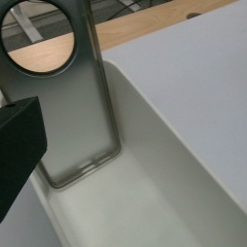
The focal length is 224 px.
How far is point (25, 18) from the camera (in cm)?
141.1
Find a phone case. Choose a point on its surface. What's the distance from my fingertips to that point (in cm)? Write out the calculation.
Where the fingertips would meet: at (151, 113), depth ~ 10.8 cm
Phone case: at (73, 103), depth ~ 19.2 cm
Ahead = object depth - fingertip depth = 19.2 - 10.8 = 8.4 cm
Right of the fingertips ~ -6.4 cm
Down from the fingertips ~ -1.3 cm
Distance = sqrt(ahead**2 + right**2 + down**2) = sqrt(8.4**2 + (-6.4)**2 + (-1.3)**2) = 10.6 cm
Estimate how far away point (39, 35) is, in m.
1.33
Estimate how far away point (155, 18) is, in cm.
45.9
